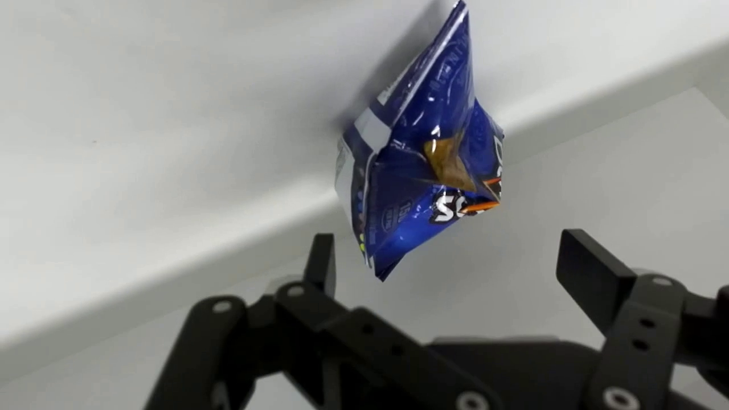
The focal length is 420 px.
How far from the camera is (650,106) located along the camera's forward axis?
41.9 centimetres

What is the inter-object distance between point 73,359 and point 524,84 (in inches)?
15.99

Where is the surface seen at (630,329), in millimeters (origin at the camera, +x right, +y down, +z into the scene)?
(57, 27, 91)

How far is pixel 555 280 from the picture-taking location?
36.4cm

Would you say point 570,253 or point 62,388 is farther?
point 62,388

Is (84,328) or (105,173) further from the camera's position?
(84,328)

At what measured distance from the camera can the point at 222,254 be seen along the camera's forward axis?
30.5cm

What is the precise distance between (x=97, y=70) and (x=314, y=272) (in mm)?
108

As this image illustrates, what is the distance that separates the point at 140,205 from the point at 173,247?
0.183 ft

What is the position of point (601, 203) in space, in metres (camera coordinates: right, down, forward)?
(0.217, -0.002, 0.386)

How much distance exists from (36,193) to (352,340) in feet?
0.585

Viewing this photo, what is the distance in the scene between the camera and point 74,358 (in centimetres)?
33.8

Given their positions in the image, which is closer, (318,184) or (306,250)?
(318,184)

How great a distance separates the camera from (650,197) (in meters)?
0.389

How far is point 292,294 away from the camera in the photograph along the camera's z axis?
0.114 metres

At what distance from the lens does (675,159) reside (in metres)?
0.403

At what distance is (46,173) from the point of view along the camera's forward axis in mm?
179

